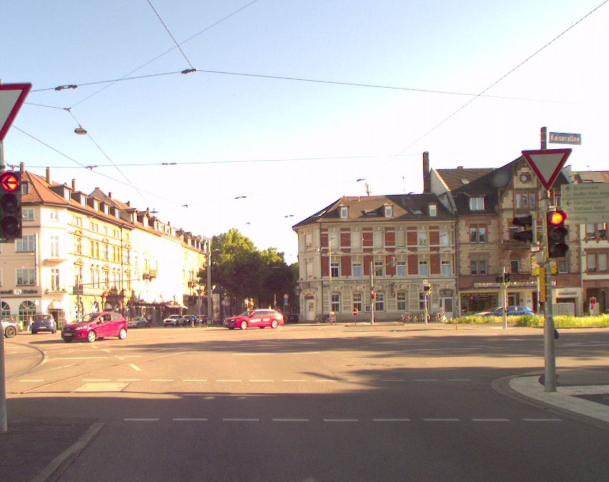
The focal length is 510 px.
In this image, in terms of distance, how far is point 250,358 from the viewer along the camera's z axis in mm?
15032

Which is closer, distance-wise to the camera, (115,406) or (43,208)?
(115,406)

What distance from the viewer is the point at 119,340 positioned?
2418 cm

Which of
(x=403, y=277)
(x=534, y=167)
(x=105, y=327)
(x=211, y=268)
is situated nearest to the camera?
(x=534, y=167)

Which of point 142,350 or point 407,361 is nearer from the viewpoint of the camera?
point 407,361

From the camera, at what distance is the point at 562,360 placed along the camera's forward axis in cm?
1540

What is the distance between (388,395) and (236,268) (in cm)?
6102

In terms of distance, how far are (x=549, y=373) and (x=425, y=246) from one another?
50.5 meters

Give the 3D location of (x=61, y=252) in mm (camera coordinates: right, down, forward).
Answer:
(-27943, 1019, 54784)

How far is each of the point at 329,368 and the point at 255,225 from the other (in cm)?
1240

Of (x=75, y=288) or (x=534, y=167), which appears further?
(x=75, y=288)

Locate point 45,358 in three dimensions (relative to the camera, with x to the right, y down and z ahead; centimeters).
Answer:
(-826, 363, 1475)

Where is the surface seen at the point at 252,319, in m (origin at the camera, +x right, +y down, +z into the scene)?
(-4.04, 5.77, 37.84)

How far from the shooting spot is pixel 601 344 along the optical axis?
20.8 metres

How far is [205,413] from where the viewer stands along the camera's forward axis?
6.99 meters

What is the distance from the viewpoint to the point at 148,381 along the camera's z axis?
32.0ft

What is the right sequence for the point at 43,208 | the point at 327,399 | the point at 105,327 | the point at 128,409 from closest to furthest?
the point at 128,409, the point at 327,399, the point at 105,327, the point at 43,208

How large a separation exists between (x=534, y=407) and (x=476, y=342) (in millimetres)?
13473

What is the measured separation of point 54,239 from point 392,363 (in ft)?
167

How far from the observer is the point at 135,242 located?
247 feet

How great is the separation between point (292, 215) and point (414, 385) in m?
13.8

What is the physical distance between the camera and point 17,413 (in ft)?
21.0

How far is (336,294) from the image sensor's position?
59681 mm
